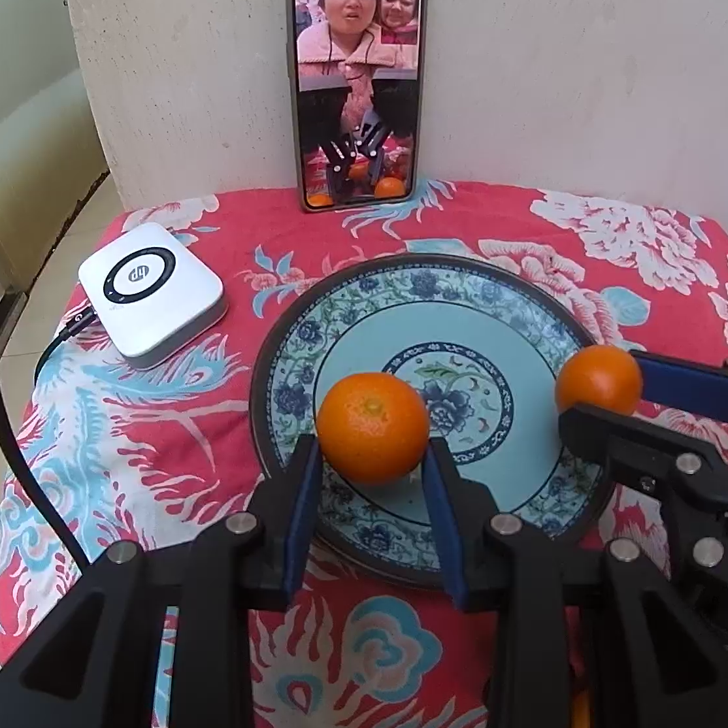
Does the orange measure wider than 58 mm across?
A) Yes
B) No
B)
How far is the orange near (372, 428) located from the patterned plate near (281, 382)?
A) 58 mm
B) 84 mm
A)
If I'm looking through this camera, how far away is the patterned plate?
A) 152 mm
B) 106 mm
A)
